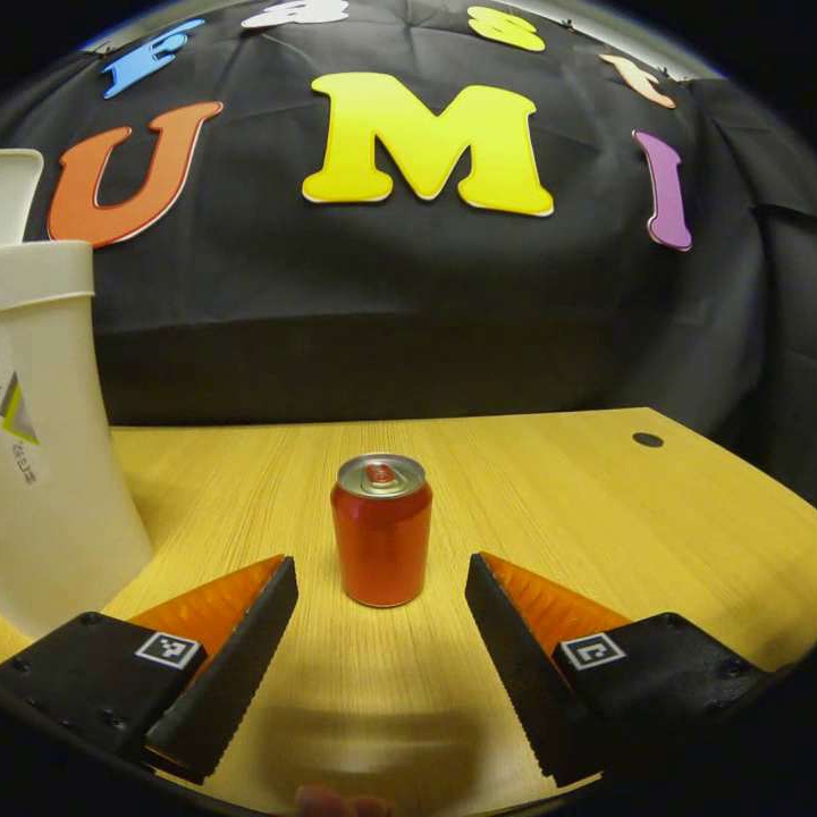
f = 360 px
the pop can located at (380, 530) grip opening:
5.6 cm
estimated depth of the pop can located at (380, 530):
19.3 cm
